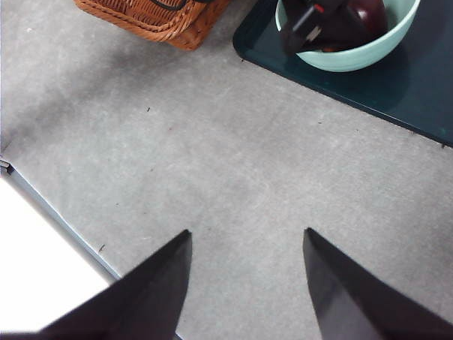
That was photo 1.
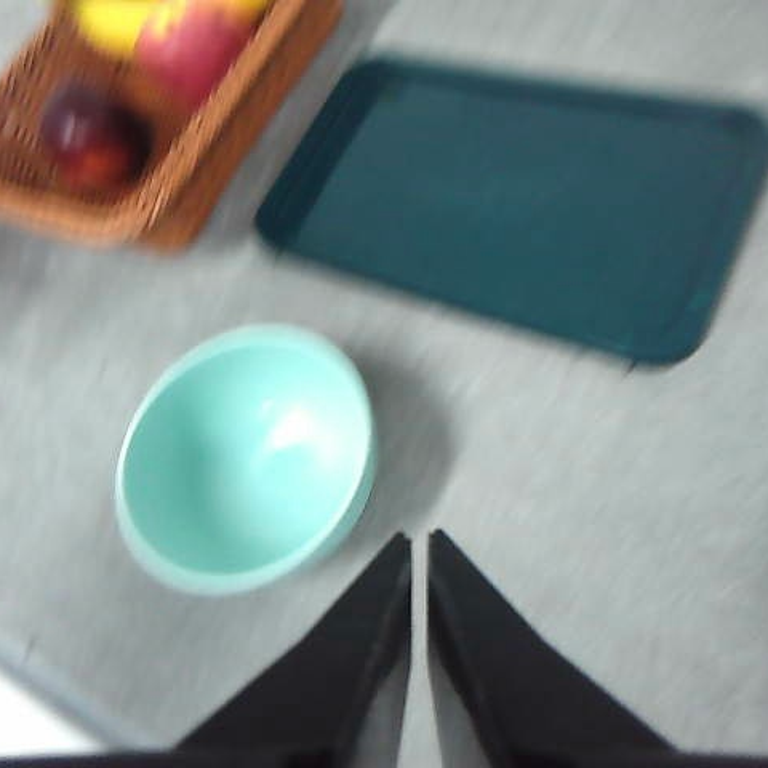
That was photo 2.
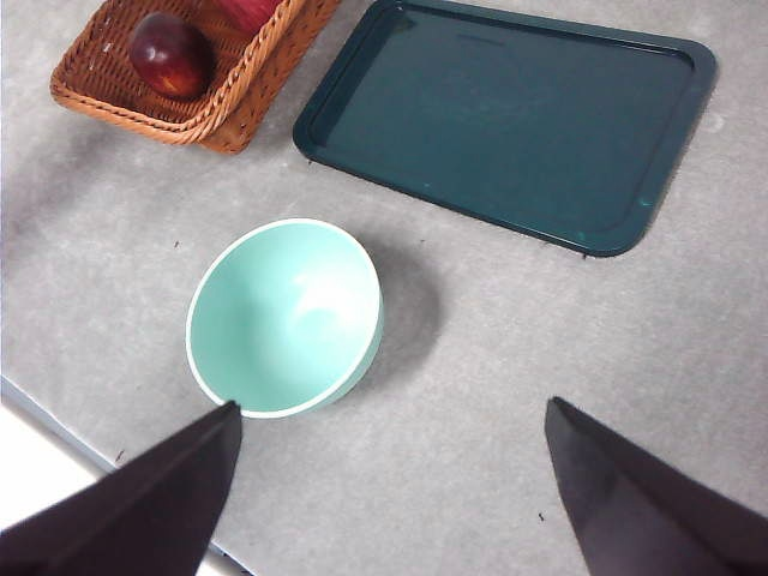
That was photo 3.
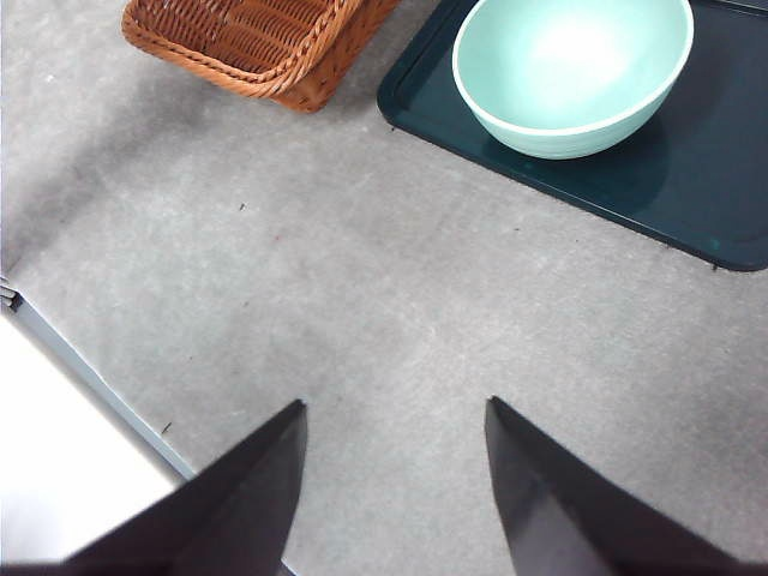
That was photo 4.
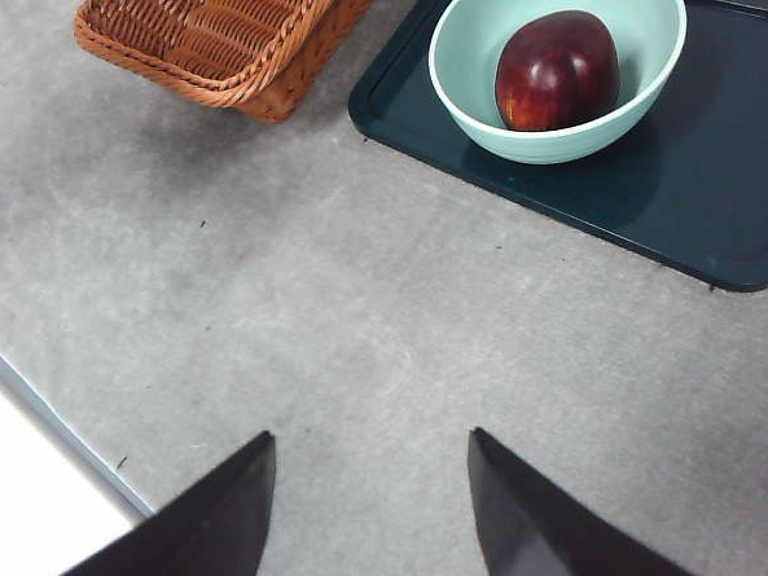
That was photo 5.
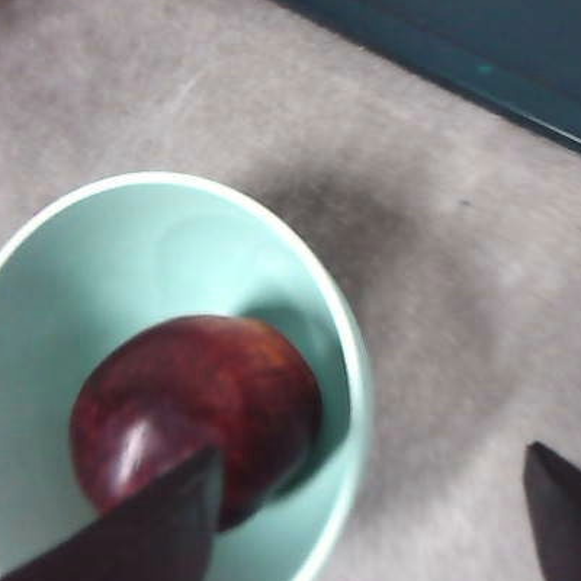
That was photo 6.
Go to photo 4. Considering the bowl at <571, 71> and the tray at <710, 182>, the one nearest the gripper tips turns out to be the tray.
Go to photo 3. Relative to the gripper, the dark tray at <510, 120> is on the right.
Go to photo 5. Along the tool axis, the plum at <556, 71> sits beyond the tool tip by 197 millimeters.
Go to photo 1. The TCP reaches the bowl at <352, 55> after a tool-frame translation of 82 millimeters right, 52 millimeters up and 170 millimeters forward.
